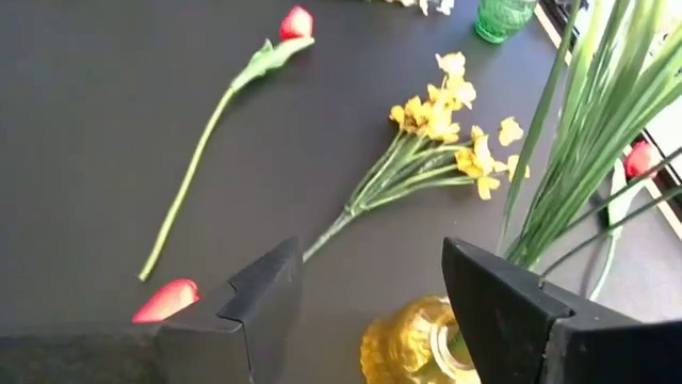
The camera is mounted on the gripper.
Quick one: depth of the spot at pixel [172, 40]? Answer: about 36.5 cm
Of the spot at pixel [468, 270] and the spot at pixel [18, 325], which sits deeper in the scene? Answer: the spot at pixel [18, 325]
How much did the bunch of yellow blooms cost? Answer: The photo gives no way to tell what the yellow blooms cost.
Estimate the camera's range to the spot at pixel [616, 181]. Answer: about 40.0 cm
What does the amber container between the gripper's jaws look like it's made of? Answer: Amber-tinted glass
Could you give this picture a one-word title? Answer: Flowers
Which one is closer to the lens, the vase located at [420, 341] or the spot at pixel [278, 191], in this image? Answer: the vase located at [420, 341]
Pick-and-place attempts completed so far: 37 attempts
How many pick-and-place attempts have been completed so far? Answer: 37 attempts
